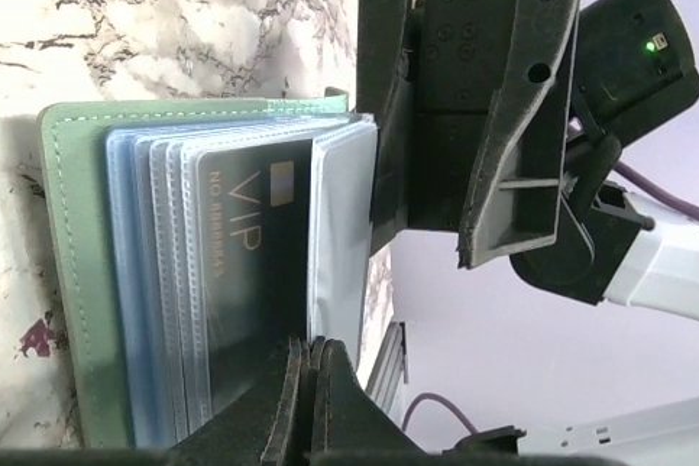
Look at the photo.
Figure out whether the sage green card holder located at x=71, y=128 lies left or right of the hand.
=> Left.
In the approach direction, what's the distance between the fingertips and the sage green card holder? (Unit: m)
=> 0.019 m.
